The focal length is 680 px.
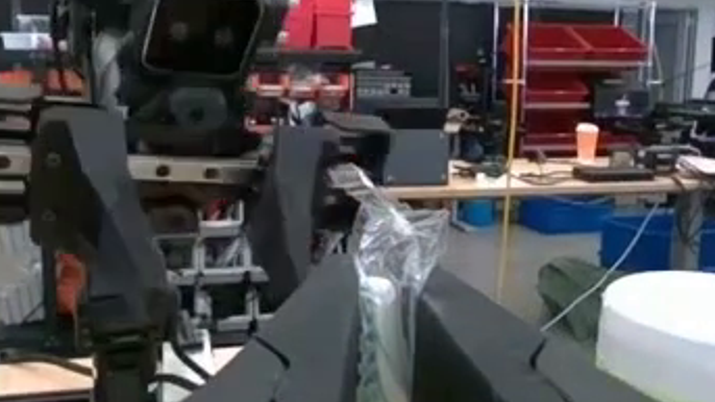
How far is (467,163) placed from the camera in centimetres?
264.4

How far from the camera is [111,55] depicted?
308 mm

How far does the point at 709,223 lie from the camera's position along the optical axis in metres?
3.148

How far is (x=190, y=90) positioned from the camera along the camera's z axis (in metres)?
0.278

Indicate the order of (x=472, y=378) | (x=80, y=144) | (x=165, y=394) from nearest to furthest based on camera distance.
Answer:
(x=472, y=378), (x=80, y=144), (x=165, y=394)

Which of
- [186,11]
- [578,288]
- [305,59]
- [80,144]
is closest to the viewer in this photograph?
[80,144]

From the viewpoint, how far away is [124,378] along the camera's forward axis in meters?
0.578

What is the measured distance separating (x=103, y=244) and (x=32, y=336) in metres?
2.720

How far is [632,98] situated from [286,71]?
3.211 metres

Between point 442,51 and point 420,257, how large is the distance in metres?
4.878

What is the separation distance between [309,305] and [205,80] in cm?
21.5

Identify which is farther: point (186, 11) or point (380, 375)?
point (186, 11)

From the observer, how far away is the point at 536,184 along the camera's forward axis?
96.88 inches

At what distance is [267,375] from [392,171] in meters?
2.226

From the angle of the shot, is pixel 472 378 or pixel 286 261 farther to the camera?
pixel 286 261

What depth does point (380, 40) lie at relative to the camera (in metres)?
4.815

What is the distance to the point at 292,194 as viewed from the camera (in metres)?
0.257

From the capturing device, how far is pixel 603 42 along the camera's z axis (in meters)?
4.892

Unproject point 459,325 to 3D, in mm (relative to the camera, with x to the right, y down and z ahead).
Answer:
(12, 14, 80)

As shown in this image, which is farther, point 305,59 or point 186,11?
point 305,59

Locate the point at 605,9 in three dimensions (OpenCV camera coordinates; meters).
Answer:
(1.947, -1.519, 5.371)

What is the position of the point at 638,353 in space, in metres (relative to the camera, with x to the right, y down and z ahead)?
(0.128, 0.069, 0.321)

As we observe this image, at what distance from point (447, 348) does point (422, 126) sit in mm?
2253
